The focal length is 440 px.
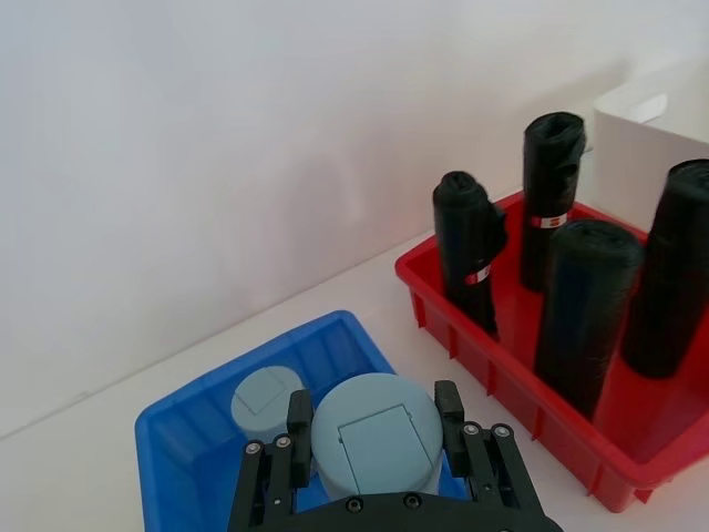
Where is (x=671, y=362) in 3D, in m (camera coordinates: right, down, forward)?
(0.227, 0.074, 0.311)

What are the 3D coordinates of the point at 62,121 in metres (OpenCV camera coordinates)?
(-0.206, -0.097, 0.303)

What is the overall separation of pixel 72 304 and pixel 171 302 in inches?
3.16

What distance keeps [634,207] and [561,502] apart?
305 mm

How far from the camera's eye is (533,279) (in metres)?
0.40

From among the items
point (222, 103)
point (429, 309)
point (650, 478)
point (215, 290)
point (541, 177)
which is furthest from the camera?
point (215, 290)

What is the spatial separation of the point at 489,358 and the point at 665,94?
16.13 inches

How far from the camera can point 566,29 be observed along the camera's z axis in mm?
472

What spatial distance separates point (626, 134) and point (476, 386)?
0.28 metres

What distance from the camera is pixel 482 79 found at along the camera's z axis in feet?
1.49

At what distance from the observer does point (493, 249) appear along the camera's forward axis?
0.31 metres

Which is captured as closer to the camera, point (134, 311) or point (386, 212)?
point (134, 311)

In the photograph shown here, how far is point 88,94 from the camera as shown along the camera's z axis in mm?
303

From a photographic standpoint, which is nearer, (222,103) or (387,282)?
(222,103)

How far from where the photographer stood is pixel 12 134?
0.29 m

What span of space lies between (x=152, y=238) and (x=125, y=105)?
112 mm

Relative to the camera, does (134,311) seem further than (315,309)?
No

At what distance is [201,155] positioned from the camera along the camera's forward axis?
361mm

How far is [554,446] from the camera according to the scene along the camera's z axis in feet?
0.97

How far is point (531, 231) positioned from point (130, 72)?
332mm

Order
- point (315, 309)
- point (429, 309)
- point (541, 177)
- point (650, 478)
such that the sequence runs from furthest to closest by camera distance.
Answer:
1. point (315, 309)
2. point (429, 309)
3. point (541, 177)
4. point (650, 478)

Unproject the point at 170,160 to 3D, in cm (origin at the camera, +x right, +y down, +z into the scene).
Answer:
(-15.1, -8.0, 35.1)

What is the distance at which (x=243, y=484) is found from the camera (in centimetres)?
14.8
